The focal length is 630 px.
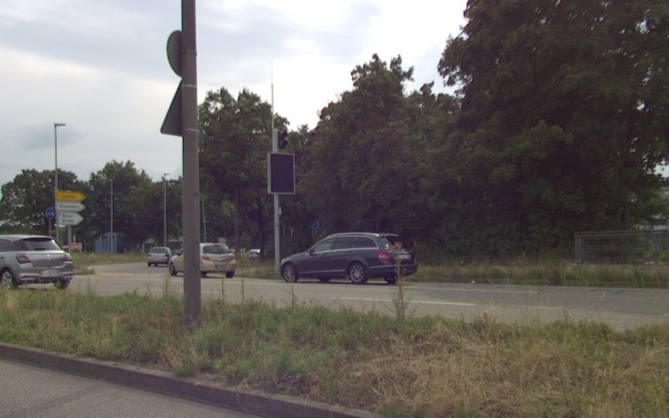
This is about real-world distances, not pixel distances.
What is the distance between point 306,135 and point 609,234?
26.8 meters

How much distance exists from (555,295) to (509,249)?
955 cm

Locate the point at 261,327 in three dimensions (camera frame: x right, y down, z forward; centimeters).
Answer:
(-93, 147, 793)

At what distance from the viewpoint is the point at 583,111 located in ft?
78.9

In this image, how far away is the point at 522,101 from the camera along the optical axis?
24.4 meters

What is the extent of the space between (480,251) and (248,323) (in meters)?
18.3

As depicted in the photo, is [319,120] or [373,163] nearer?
[373,163]

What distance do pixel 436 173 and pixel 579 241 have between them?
6011mm

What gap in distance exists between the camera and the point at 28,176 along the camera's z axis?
6998 cm

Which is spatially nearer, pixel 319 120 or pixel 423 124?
pixel 423 124

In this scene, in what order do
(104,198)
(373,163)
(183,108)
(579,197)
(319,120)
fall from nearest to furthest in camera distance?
(183,108) → (579,197) → (373,163) → (319,120) → (104,198)

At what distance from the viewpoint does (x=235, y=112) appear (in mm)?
40831

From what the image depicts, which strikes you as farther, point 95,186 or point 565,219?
point 95,186

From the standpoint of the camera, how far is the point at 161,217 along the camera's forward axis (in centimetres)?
6568

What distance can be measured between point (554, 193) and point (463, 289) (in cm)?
783

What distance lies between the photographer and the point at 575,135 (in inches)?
872

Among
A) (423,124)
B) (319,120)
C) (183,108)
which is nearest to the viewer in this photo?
(183,108)

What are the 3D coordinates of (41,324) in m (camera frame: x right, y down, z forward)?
(-4.56, 1.74, 9.28)

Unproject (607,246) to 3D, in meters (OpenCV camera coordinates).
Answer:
(9.91, 1.35, 24.45)

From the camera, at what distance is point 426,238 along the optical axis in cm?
2820

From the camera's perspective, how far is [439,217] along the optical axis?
92.3ft

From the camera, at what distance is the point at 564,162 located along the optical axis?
23579mm

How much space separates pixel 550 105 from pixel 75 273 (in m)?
16.4
